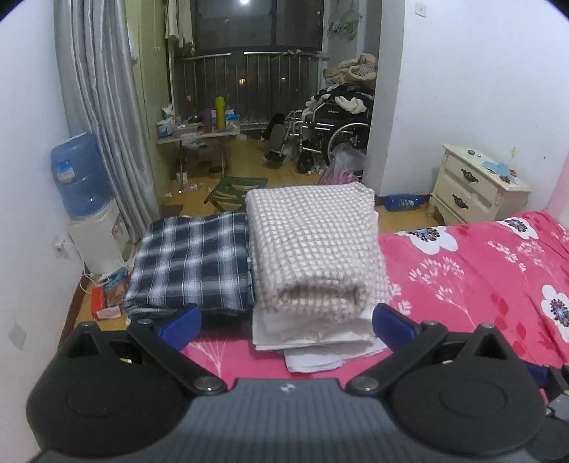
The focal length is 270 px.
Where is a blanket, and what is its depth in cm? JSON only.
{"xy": [315, 249], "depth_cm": 39.4}
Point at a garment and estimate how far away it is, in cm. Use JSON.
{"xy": [186, 259], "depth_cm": 45.3}
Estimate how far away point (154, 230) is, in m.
0.53
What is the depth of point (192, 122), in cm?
158.1
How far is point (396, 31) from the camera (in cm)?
113.8
